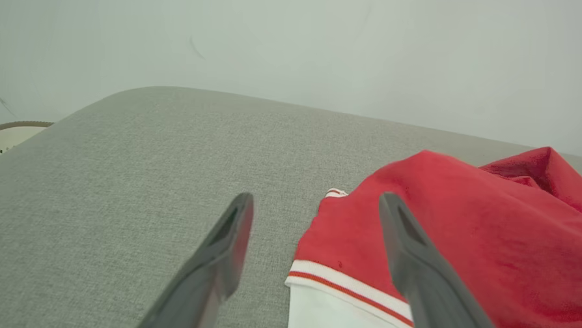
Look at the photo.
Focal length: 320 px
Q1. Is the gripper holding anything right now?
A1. No, its fingers look open and empty.

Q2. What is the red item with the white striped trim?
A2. It looks like a piece of clothing or similar fabric item, lying loosely on the grey surface.

Q3. Please report the distance between the lens and point (547, 17). (in centimeters) Just the number.
A3. 50.9

Q4. What distance separates the garment near (513, 259) from the camera? (in centimeters) Just the number.
A4. 17.3

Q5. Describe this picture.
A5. Two blurry dark gripper fingers reach over a grey surface where a rumpled red and white cloth item lies, with a pale wall behind.

